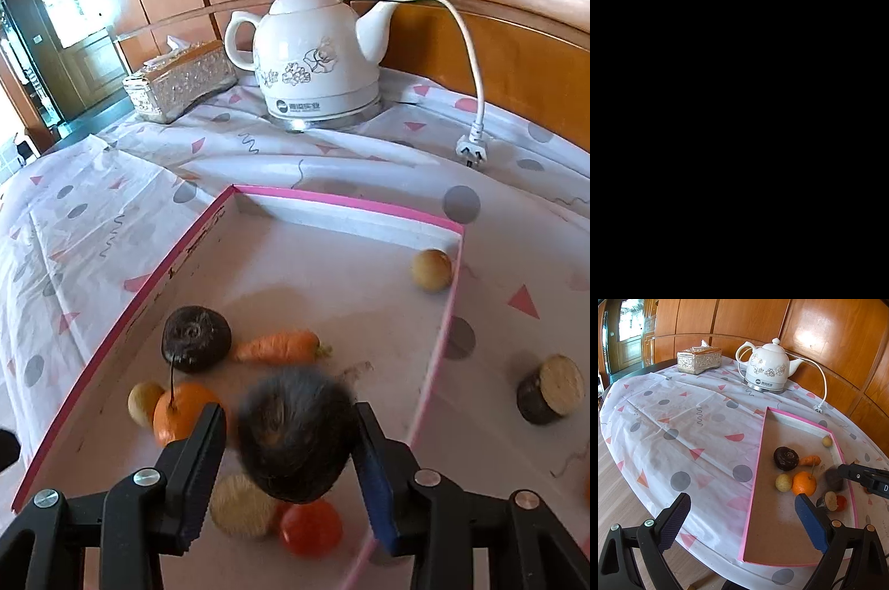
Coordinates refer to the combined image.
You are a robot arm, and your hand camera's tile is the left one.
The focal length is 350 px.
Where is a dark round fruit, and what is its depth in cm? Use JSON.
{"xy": [296, 432], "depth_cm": 9.8}
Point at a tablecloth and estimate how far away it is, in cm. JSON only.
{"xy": [548, 261], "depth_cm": 20.9}
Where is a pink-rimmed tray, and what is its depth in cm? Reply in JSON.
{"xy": [339, 200], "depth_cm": 23.9}
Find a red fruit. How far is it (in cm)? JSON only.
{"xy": [310, 527], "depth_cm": 13.2}
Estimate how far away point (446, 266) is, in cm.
19.6
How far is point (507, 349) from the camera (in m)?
0.185
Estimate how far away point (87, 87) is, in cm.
294.2
